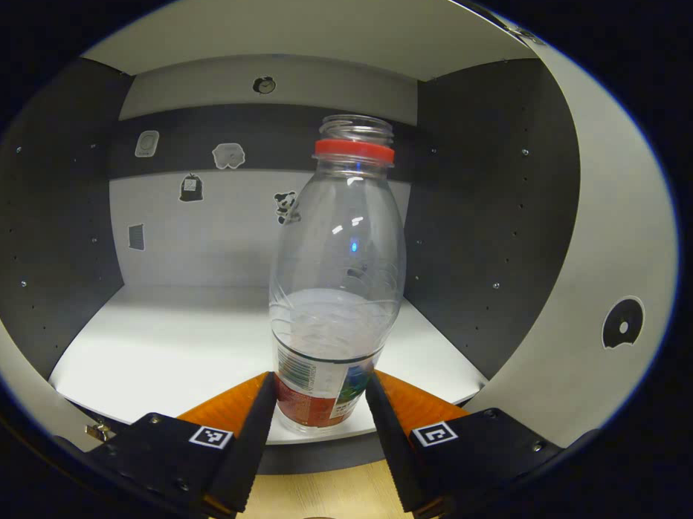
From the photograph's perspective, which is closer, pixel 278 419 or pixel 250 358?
pixel 278 419

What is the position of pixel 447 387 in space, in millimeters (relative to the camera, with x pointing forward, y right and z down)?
(204, 112, 153)

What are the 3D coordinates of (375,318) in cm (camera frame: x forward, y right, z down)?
(8.5, 1.1, 2.5)

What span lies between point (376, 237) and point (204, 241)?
31.9 centimetres

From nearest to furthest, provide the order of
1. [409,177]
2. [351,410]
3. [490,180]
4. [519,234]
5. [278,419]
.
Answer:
[351,410] < [278,419] < [519,234] < [490,180] < [409,177]

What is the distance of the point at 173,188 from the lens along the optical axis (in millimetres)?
263

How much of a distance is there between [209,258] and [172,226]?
8.1 centimetres

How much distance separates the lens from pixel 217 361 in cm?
19.9

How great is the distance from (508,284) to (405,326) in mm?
164

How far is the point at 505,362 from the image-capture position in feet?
0.566

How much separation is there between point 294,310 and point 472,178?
0.897 ft

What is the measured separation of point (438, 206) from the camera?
1.036ft

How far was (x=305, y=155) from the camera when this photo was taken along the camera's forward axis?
30.8 centimetres

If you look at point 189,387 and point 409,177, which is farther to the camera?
point 409,177

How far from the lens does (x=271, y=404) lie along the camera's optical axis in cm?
10.9

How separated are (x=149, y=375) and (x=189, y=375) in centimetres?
4.7

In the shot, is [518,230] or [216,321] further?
[216,321]

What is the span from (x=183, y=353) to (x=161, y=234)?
211 millimetres

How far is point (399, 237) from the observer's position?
0.087 metres

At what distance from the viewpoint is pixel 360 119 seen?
0.234ft

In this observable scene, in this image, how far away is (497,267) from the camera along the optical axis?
219 millimetres

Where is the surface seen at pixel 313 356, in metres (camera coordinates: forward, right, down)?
(0.085, -0.012, 0.043)

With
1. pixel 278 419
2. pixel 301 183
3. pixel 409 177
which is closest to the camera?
pixel 278 419
